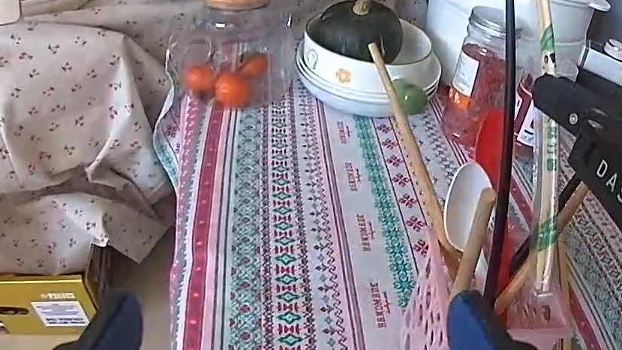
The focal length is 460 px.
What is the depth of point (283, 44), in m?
0.53
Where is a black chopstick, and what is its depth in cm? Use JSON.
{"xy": [505, 155], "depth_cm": 23.5}
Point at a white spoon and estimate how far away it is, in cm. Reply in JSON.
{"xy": [467, 197], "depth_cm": 23.9}
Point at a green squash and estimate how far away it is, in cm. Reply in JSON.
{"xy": [362, 35], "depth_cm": 47.5}
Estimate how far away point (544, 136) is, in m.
0.21
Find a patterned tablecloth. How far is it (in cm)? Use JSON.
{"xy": [314, 230], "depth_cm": 38.3}
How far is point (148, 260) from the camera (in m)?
0.73
